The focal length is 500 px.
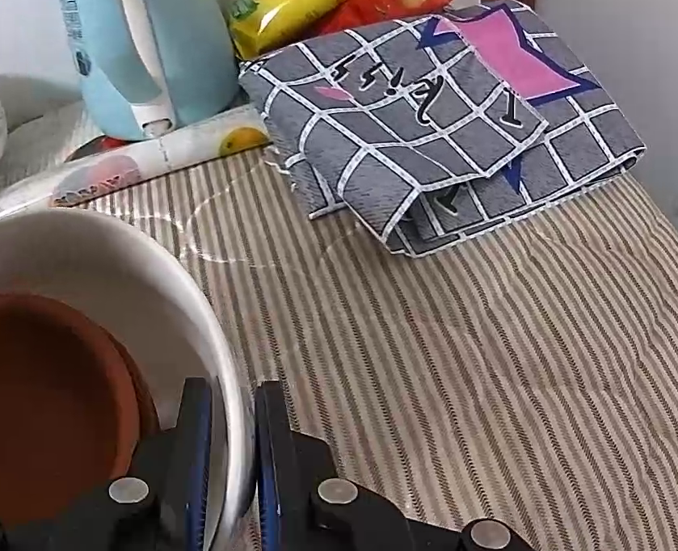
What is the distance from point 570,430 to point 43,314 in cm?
25.2

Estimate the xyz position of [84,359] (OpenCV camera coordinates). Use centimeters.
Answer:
(-6.2, 2.1, 11.1)

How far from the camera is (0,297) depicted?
0.11 metres

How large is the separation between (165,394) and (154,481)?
0.04 metres

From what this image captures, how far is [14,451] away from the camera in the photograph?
10.5 centimetres

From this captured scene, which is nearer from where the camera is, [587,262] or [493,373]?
[493,373]

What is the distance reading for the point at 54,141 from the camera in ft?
1.39

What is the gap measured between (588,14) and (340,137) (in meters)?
0.39

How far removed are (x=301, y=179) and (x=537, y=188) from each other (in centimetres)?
17.1

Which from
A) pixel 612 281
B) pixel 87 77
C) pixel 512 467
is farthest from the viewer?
pixel 87 77

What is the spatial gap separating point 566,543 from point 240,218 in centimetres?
29.0

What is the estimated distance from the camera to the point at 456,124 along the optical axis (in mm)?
339

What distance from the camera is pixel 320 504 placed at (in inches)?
3.00

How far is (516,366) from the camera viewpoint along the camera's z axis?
26.6 cm

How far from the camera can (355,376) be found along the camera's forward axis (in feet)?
0.88

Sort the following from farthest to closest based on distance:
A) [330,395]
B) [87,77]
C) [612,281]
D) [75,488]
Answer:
1. [87,77]
2. [612,281]
3. [330,395]
4. [75,488]

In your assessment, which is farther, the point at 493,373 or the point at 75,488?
the point at 493,373

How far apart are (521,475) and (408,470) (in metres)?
0.06

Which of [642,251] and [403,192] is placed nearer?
[403,192]

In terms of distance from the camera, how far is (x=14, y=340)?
110 mm

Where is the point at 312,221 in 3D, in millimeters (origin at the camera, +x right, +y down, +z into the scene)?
(-18, -36, 337)

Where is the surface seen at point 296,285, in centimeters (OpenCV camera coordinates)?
(-2.6, 0.6, 30.5)

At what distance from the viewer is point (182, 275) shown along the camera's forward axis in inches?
4.07
